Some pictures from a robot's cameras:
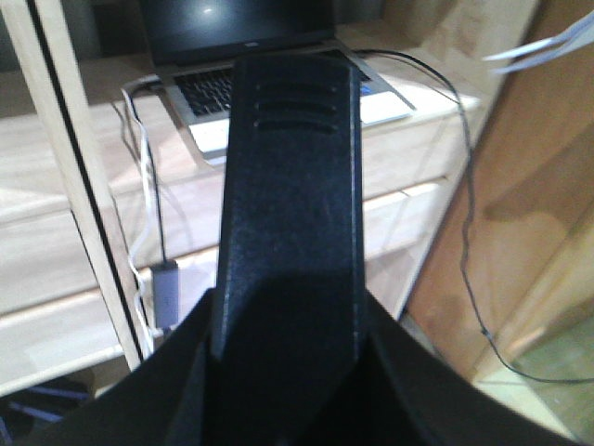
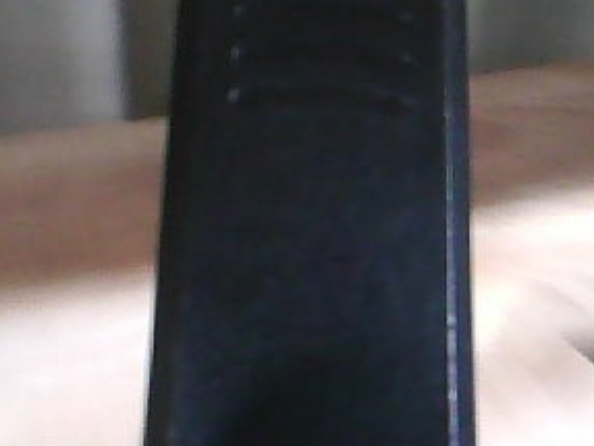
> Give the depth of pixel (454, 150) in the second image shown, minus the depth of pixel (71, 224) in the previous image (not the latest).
-40.7cm
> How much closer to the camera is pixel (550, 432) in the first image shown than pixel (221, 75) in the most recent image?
4.0cm
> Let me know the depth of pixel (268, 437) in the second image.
About 9.0cm
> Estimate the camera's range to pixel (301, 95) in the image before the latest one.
About 10.6cm
